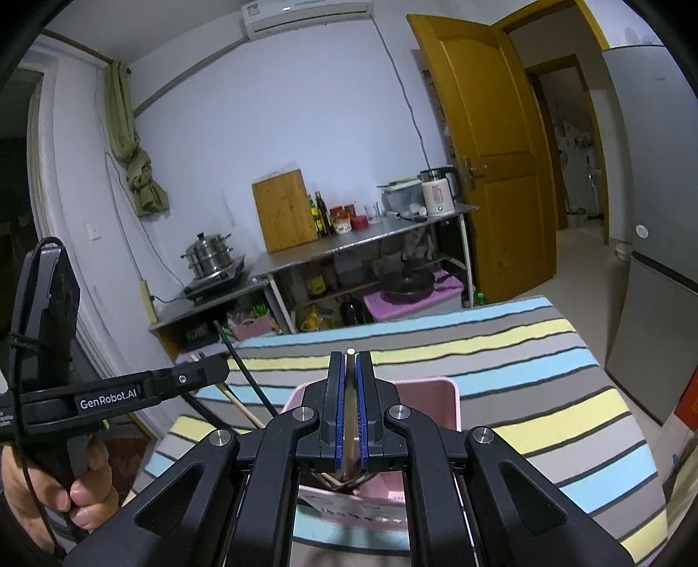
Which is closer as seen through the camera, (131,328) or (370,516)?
(370,516)

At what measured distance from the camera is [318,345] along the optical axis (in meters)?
0.574

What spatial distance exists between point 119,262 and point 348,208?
135.2 cm

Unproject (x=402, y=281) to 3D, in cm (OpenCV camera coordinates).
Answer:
(30.2, -5.9, 145.0)

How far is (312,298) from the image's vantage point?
1.582 meters

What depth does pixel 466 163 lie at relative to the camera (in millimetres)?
1249

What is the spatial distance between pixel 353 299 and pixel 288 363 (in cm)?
118.3

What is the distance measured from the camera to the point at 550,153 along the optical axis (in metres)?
2.071

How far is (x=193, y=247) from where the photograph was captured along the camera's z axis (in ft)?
3.985

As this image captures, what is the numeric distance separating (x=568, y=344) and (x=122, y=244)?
1.783 m

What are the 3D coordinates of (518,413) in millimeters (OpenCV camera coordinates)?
(215, 151, 260)

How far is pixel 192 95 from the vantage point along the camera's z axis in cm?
114.9

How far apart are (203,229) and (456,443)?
174.9 centimetres

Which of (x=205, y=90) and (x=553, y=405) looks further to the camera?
(x=205, y=90)

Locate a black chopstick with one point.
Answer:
(244,370)

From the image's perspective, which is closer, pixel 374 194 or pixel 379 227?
pixel 379 227

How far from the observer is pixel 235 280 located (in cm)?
127.0

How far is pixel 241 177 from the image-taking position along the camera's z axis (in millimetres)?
1427
